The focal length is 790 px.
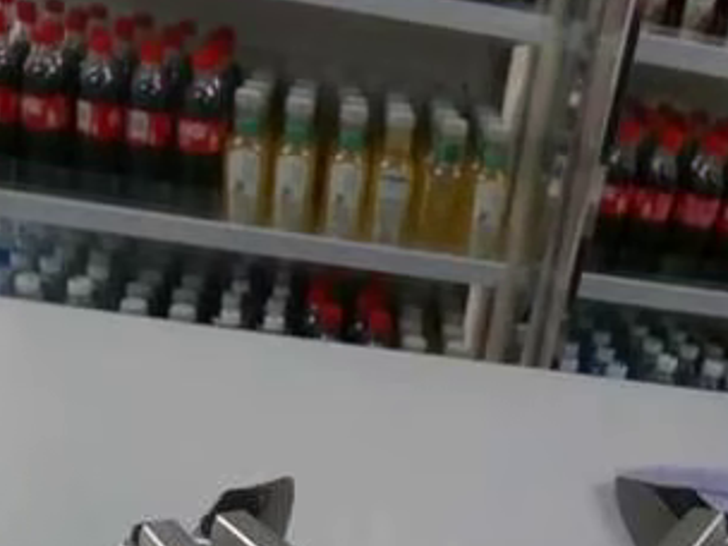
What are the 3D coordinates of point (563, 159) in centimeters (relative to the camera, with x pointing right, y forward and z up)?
(26.9, 105.1, 15.1)

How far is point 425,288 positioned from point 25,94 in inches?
28.08

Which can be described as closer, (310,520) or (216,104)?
(310,520)

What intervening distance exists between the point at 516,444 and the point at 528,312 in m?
0.60

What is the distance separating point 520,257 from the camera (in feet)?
3.83

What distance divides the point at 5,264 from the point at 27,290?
125 mm

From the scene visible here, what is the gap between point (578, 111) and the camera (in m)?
1.03

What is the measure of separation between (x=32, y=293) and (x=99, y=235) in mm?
205

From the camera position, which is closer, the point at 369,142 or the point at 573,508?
the point at 573,508

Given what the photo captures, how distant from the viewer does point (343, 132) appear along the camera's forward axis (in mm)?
1165

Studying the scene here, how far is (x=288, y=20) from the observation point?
1.43 metres

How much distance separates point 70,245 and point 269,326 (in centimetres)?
38.7

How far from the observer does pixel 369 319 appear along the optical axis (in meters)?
1.24

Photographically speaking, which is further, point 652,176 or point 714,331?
point 714,331

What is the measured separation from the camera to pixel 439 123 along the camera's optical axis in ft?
3.86

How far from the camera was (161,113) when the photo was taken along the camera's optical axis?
44.93 inches

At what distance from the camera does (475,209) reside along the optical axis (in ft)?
3.90

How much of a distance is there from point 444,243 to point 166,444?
77.4 cm

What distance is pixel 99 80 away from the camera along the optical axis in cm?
112.7

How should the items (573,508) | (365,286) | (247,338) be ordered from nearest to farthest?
(573,508) → (247,338) → (365,286)

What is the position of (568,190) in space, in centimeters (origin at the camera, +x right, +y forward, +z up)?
(27.7, 105.6, 11.0)

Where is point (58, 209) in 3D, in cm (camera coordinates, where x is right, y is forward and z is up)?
(-43.4, 115.7, 8.9)

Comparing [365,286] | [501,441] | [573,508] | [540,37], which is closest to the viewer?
[573,508]
